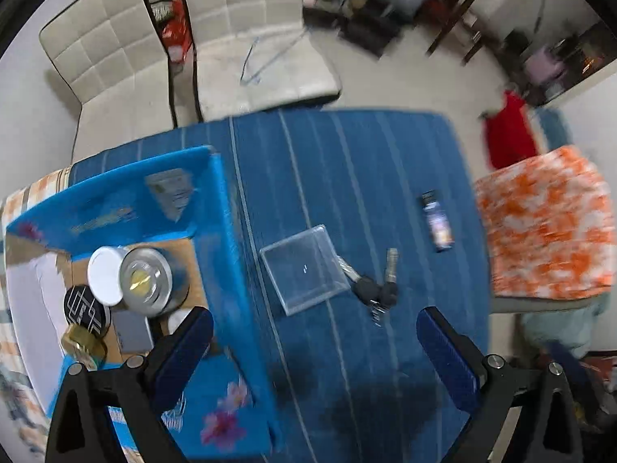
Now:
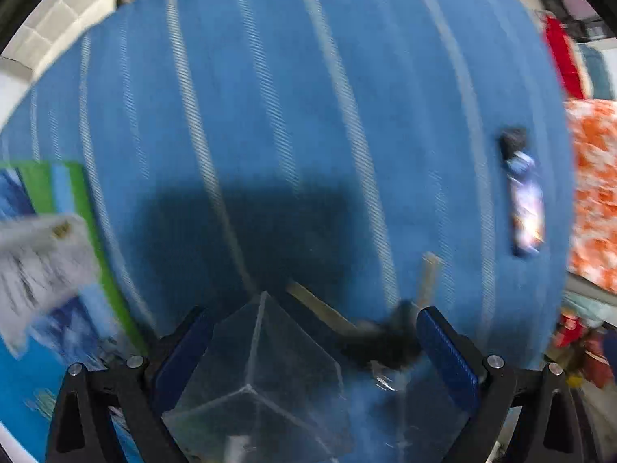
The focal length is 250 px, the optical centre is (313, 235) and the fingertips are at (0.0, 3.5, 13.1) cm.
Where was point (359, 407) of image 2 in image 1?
[367, 342]
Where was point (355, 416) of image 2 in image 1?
[365, 350]
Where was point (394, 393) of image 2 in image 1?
[384, 329]
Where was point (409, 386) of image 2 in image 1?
[392, 325]
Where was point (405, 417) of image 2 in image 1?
[395, 356]
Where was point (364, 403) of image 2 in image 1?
[369, 338]
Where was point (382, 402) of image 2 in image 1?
[379, 337]
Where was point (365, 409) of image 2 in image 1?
[369, 344]
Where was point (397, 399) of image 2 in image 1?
[388, 338]
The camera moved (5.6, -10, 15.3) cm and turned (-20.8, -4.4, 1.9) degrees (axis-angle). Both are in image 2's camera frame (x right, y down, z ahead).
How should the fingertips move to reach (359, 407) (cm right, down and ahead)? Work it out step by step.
Same point in image 1: (367, 342)
Lens distortion: too large to triangulate
Depth by eye ≈ 13.7 cm
Right of the camera ≈ 3.1 cm
Down from the camera ≈ 11.6 cm
Offset = (right, down, depth) - fingertips = (3.1, 11.6, 13.7) - (0.0, 3.5, 13.1) = (3.1, 8.1, 0.6) cm
Would closing now pinch that exact spot? no
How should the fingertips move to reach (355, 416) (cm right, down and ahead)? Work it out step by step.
Same point in image 1: (365, 350)
Lens distortion: too large to triangulate
Depth by eye ≈ 14.0 cm
Right of the camera ≈ 3.0 cm
Down from the camera ≈ 12.8 cm
Offset = (right, down, depth) - fingertips = (3.0, 12.8, 14.0) - (0.0, 3.5, 13.1) = (3.0, 9.3, 0.9) cm
Would closing now pinch that exact spot? no
